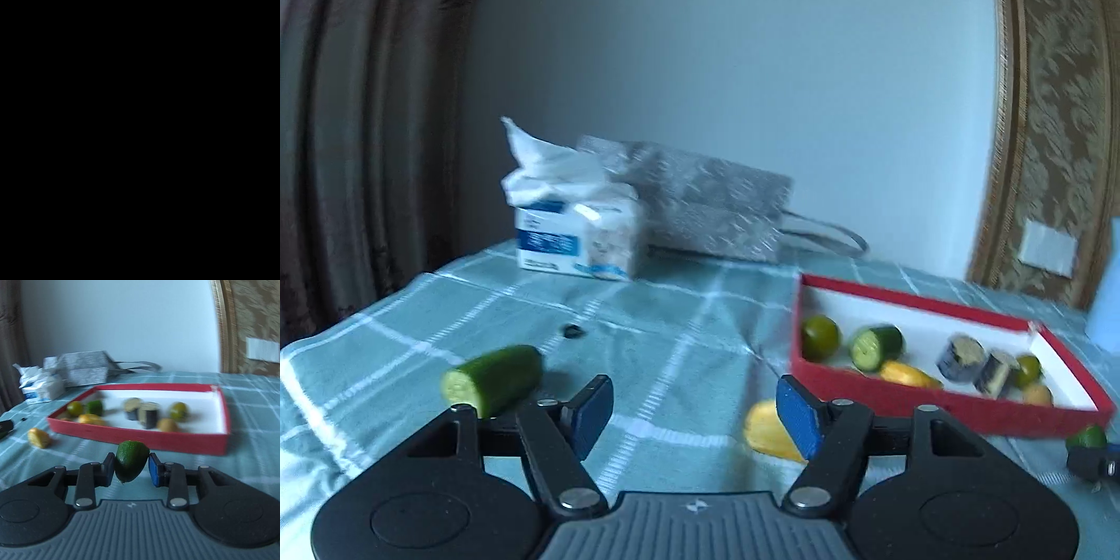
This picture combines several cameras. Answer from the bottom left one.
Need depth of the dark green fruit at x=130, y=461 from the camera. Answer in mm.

About 120 mm.

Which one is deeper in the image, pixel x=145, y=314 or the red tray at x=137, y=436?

Pixel x=145, y=314.

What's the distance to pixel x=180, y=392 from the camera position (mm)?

About 356 mm.

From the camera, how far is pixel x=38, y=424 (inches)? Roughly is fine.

About 13 in.

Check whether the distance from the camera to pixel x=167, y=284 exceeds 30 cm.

Yes.

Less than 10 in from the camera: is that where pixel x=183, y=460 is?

Yes.

